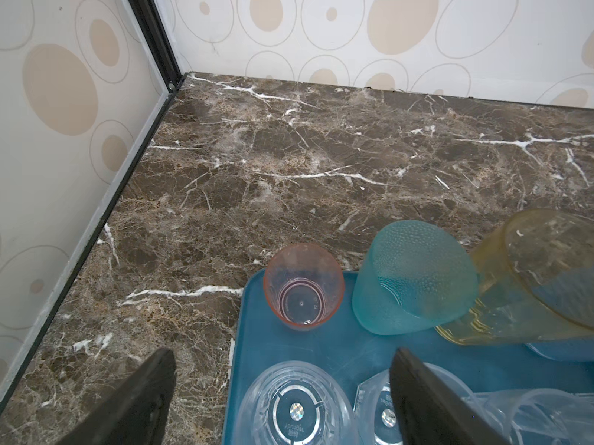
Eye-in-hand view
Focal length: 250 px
What's the camera's distance to the spot at pixel column 25, row 179?
29cm
Camera-to-spot at pixel column 26, row 119 range?
28cm
Depth reading at the spot at pixel column 78, row 145?
35cm
distance from camera to the spot at pixel column 300, row 16?
43cm
The spot at pixel column 523, row 109 vs the spot at pixel column 52, row 225: is the first one nearer the camera?
No
Compute the depth of the spot at pixel column 77, row 161 in camera coordinates.
35cm
how far between the spot at pixel column 77, row 161 and the spot at pixel column 25, row 179
7cm
